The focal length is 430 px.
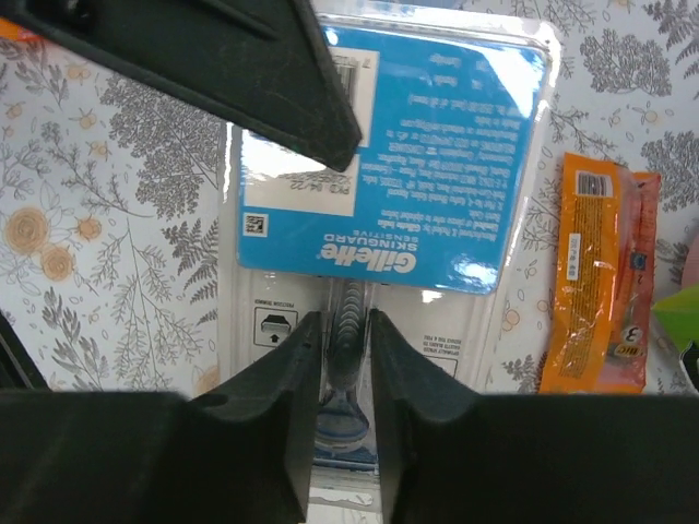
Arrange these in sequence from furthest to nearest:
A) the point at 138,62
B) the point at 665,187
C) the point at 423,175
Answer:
1. the point at 665,187
2. the point at 423,175
3. the point at 138,62

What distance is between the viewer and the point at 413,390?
0.081 m

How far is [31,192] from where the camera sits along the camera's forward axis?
0.360 meters

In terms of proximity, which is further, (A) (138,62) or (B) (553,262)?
(B) (553,262)

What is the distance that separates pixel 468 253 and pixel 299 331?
54 mm

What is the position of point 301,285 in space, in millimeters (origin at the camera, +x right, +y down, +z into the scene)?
(-16, 6, 147)

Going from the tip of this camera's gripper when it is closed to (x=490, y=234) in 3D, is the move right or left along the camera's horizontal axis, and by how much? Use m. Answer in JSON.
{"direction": "right", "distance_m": 0.042}

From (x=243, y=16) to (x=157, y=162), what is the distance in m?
0.286

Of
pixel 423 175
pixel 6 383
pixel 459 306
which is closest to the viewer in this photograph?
pixel 423 175

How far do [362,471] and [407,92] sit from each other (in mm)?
126

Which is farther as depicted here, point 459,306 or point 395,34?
point 459,306

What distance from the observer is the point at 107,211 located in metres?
0.353

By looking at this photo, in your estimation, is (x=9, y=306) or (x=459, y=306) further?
(x=9, y=306)

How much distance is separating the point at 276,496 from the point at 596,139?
355 mm

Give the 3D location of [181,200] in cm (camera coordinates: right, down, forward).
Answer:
(-13.7, -5.4, 34.8)

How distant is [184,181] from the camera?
0.350m

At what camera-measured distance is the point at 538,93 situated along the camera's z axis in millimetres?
115

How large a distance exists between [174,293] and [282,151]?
0.256 m

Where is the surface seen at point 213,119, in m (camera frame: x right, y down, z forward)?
(-0.112, -0.121, 0.352)

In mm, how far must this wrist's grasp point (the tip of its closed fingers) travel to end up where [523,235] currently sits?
223

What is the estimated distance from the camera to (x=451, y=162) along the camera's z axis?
12.0 cm

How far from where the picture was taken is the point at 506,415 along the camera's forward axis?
0.033 m

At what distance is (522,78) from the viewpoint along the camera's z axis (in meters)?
0.115

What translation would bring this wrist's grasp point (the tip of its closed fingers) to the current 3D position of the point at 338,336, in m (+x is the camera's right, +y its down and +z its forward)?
(-0.002, 0.003, -0.013)

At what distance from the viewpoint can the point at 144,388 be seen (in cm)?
33.6

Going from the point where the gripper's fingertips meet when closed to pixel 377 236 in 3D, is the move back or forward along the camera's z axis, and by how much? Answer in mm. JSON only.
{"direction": "back", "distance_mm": 23}

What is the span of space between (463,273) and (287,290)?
0.195ft
